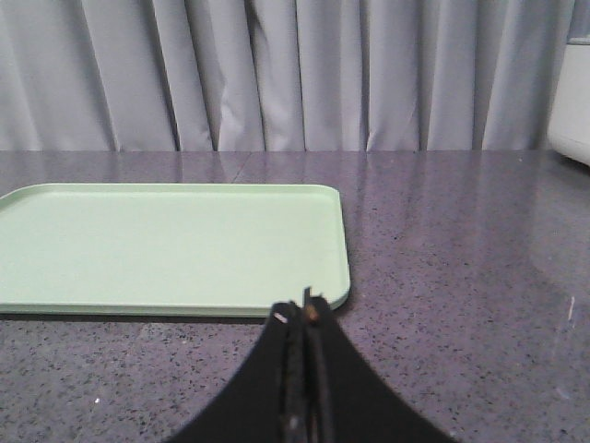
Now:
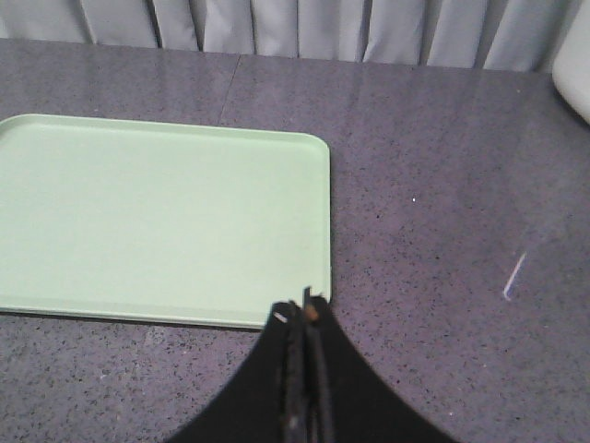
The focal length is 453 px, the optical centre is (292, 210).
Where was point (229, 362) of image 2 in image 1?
[235, 349]
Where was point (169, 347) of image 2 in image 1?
[166, 339]
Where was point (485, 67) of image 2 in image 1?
[484, 148]
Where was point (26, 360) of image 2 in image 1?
[0, 354]
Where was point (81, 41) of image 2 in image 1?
[106, 149]
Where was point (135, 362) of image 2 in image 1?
[125, 352]
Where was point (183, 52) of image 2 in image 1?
[199, 152]
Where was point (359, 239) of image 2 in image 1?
[378, 253]
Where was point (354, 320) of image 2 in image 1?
[380, 312]
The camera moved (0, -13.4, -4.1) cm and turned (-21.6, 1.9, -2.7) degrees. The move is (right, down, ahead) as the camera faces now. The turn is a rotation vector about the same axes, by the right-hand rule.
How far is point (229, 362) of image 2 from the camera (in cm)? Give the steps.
In image 1: (235, 349)
Lens distortion: small
Corrected for the turn = (235, 349) rotated by (21.6, -1.9, 2.7) degrees = (220, 171)
Parallax in y = 171 - 362 = -191 px
Pixels from centre = 171 - 210 = -39 px
Depth = (focal length × move down - pixels from centre × move ahead) / parallax = (453 × (-13.4) - (-39) × (-4.1)) / (-191) = (-6070.2 - 159.9) / (-191) = -6230.1 / (-191) = 32.6 cm
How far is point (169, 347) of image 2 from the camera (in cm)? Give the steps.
In image 1: (166, 339)
Lens distortion: small
Corrected for the turn = (166, 339) rotated by (21.6, -1.9, 2.7) degrees = (152, 159)
Parallax in y = 159 - 347 = -188 px
Pixels from centre = 159 - 210 = -51 px
Depth = (focal length × move down - pixels from centre × move ahead) / parallax = (453 × (-13.4) - (-51) × (-4.1)) / (-188) = (-6070.2 - 209.1) / (-188) = -6279.3 / (-188) = 33.4 cm
